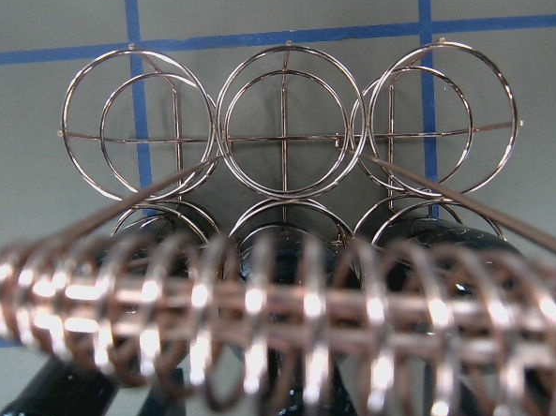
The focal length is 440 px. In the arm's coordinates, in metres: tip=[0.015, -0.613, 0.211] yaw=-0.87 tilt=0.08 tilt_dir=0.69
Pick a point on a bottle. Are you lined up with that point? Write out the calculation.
Bottle: at (64, 402)
Where the gripper would land: (284, 278)
Offset right in the picture ≈ -0.072 m
Offset up in the picture ≈ 0.006 m (measured in the arm's xy plane; from this camera angle, the point appears below the landing spot)
Picture right, in the arm's axes = (cos(yaw), sin(yaw)) = (cos(-0.87), sin(-0.87)) = (0.645, -0.764)
Picture up, in the arm's axes = (-sin(yaw), cos(yaw)) = (0.764, 0.645)
Move = offset right × picture right + offset up × picture up = -0.072 × (0.645, -0.764) + 0.006 × (0.764, 0.645) = (-0.042, 0.059) m
Goal = tip + move = (0.015, -0.613) + (-0.042, 0.059) = (-0.027, -0.554) m
Length of the move = √((-0.042)² + 0.059²) = 0.072 m
Lined up (within 0.02 m)? 0.072 ≥ 0.02, so no
